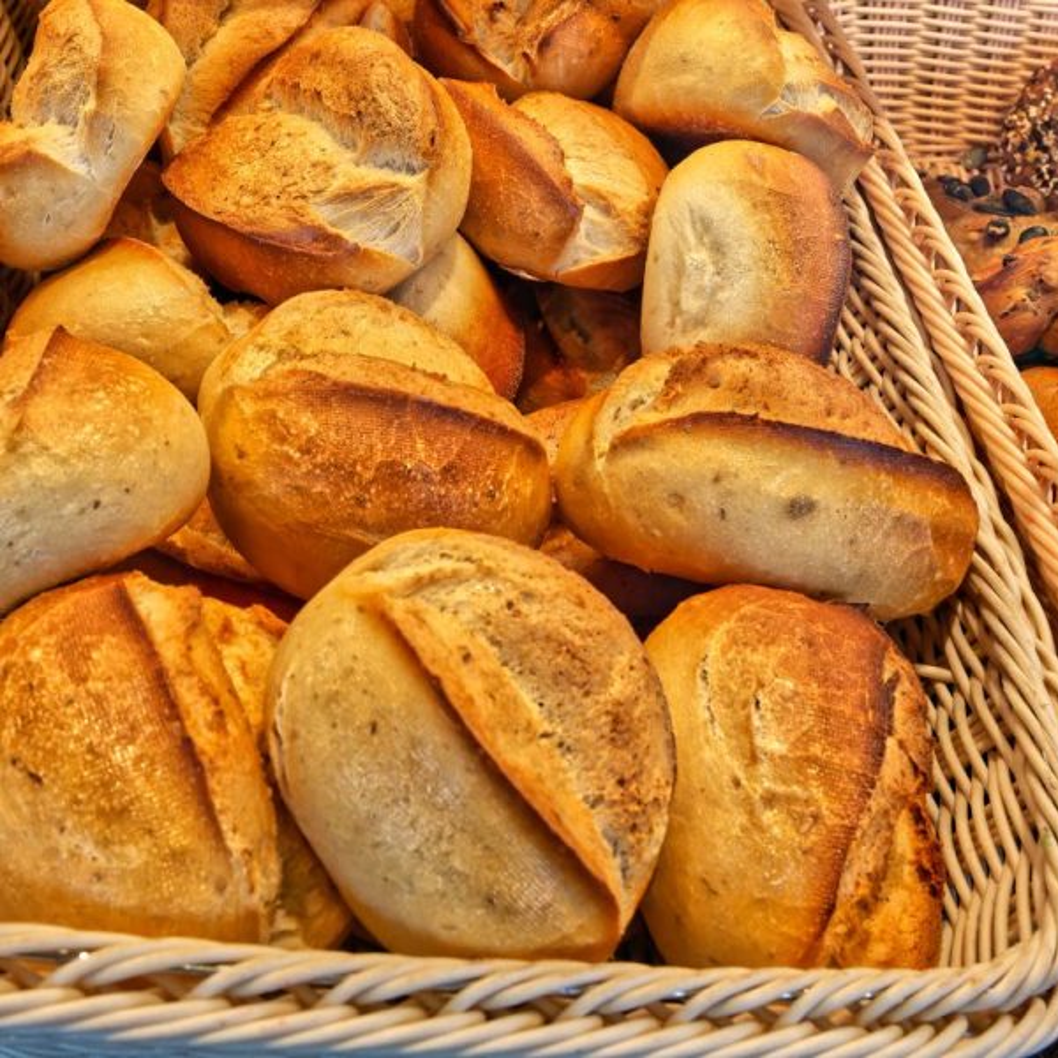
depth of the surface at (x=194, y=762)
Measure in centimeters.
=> 39.4 cm
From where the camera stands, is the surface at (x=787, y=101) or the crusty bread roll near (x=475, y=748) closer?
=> the crusty bread roll near (x=475, y=748)
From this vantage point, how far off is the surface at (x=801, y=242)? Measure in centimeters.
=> 53.4 cm
